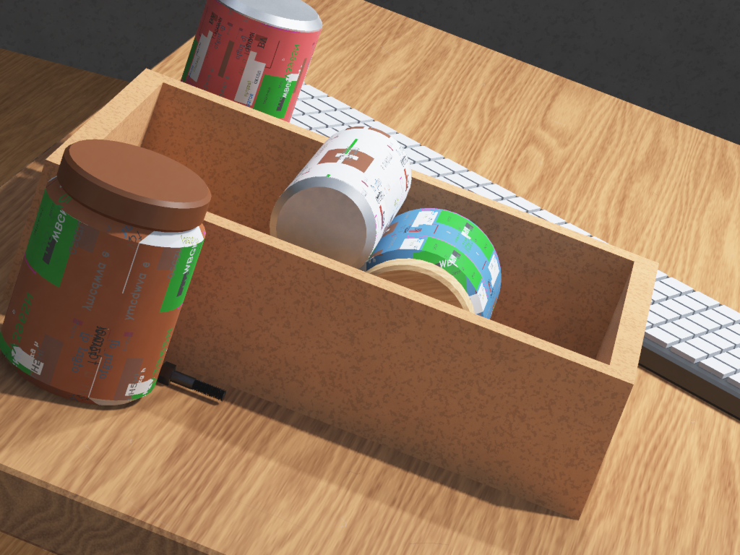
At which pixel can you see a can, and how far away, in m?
(345, 196), 1.299 m

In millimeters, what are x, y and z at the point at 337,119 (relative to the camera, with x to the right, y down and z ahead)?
(-21, -101, 1702)

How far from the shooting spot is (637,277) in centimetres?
141.4

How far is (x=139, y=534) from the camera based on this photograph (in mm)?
1131

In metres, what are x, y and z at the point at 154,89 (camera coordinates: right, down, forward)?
(-0.116, -0.101, 1.433)

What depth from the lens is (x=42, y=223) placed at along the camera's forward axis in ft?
3.954

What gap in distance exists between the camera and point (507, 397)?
1.273 meters

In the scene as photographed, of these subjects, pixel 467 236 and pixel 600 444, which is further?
pixel 467 236

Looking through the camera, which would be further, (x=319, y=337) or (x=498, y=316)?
(x=498, y=316)

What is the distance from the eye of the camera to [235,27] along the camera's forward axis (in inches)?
57.89

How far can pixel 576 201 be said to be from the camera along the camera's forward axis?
1.771 meters

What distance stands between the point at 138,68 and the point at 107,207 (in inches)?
142.71

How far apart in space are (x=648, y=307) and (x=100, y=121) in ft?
0.973

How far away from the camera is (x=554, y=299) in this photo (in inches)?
57.13

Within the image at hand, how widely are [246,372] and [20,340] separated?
0.126m

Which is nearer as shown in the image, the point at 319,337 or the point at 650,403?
the point at 319,337

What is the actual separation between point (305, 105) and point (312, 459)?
19.67 inches

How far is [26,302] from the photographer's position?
47.72 inches
